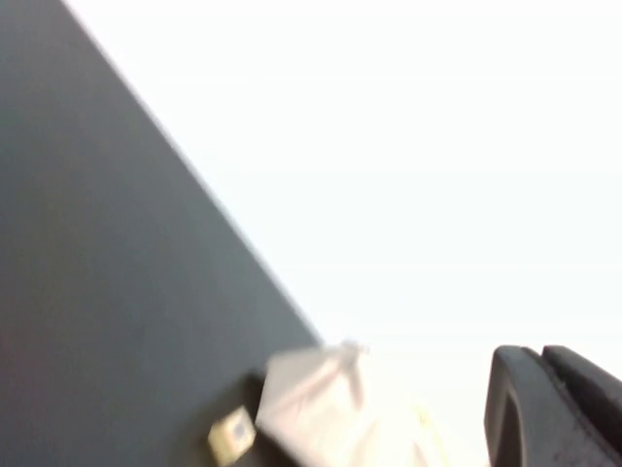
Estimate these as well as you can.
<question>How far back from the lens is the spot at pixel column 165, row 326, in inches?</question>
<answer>16.1 inches.</answer>
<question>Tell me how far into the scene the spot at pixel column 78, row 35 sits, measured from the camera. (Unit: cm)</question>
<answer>51.1 centimeters.</answer>
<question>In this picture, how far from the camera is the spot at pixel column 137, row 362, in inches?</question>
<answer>14.2 inches.</answer>
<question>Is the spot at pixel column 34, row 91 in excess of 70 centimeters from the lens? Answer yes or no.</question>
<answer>No.</answer>
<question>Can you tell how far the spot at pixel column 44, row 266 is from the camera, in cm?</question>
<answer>32.8 centimeters.</answer>
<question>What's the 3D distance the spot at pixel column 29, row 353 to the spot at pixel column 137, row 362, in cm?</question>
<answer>8.1 centimeters.</answer>
